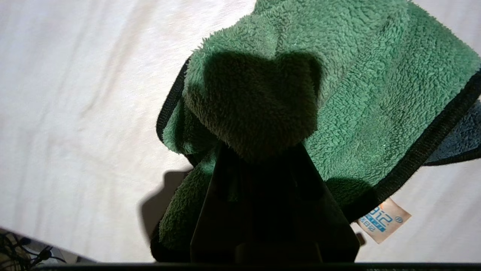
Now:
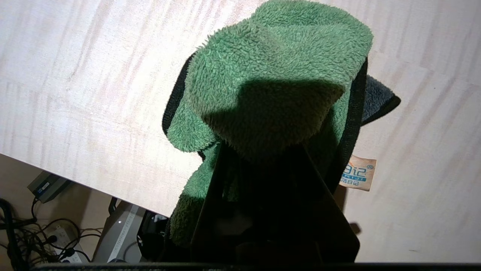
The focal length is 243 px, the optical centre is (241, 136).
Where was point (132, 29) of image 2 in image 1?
[185, 48]
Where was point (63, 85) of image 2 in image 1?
[73, 123]
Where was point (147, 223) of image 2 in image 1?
hidden
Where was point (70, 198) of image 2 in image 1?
hidden
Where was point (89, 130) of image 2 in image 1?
[112, 189]
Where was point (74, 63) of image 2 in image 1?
[92, 92]
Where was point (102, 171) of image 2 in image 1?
[129, 246]
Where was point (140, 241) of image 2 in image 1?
hidden
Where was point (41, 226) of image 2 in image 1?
hidden
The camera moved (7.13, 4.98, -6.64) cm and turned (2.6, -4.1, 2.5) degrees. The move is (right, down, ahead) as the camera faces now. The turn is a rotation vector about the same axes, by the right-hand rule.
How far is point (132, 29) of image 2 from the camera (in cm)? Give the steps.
Match in image 1: (185, 48)
Lens distortion: small
With the camera's turn undone = (185, 48) rotated by (-2.6, 4.1, -2.5) degrees = (200, 63)
Disparity in x = 200 - 132 = 68 px
Pixels from centre = 200 - 241 = -41 px
Depth = (focal length × move right - pixels from centre × move ahead) / disparity = (243 × 7.13 - (-41) × (-6.64)) / 68 = (1732.59 - 272.24) / 68 = 1460.35 / 68 = 21.5 cm
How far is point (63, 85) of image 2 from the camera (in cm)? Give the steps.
Match in image 1: (73, 123)
Lens distortion: small
With the camera's turn undone = (73, 123) rotated by (-2.6, 4.1, -2.5) degrees = (97, 141)
Disparity in y = 141 - 85 = 56 px
Pixels from centre = 141 - 136 = 5 px
Depth = (focal length × move down - pixels from centre × move ahead) / disparity = (243 × 4.98 - 5 × (-6.64)) / 56 = (1210.14 - (-33.2)) / 56 = 1243.34 / 56 = 22.2 cm
